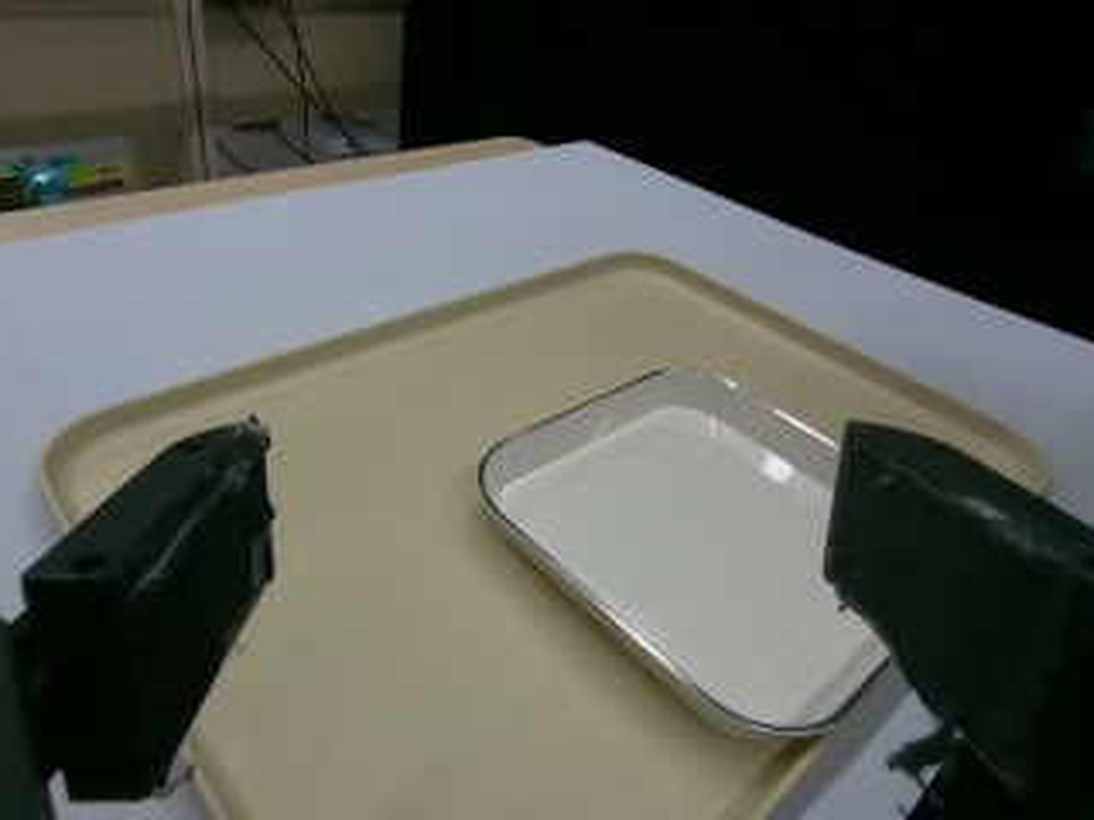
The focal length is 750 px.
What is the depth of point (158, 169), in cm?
185.1
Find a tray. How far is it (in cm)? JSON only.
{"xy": [333, 514], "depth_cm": 28.9}
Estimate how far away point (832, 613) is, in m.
0.27
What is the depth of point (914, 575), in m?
0.08
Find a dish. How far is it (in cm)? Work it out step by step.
Pixel: (685, 514)
Endpoints: (583, 408), (872, 679)
Apparent size = √((872 - 583)² + (679 - 408)²) = 396 px
Actual size ≈ 15.5 cm
Depth = focal length × actual size / apparent size = 750 × 15.5 / 396 = 29.4 cm
